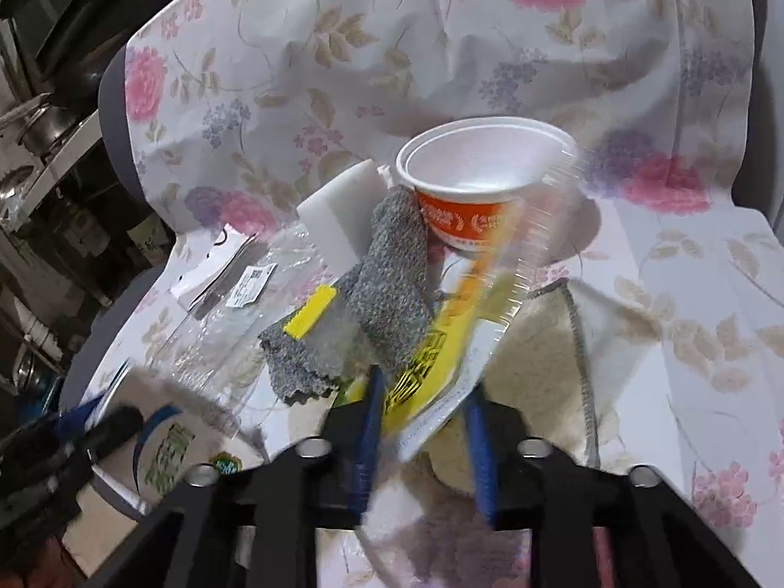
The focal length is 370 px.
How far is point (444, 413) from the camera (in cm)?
10.6
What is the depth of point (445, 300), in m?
0.276
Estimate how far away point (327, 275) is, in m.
0.327
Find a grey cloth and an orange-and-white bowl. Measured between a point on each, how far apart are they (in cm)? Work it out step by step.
Grey cloth: pixel (382, 297), depth: about 22.5 cm
Orange-and-white bowl: pixel (466, 170), depth: about 35.2 cm
Gap in the image plane: about 13.8 cm
Depth gap = 35.2 - 22.5 = 12.7 cm
Distance = sqrt(gap in the image plane^2 + depth gap^2) = sqrt(13.8^2 + 12.7^2) = 18.8 cm
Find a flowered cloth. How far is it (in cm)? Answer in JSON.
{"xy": [592, 6], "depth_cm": 22.4}
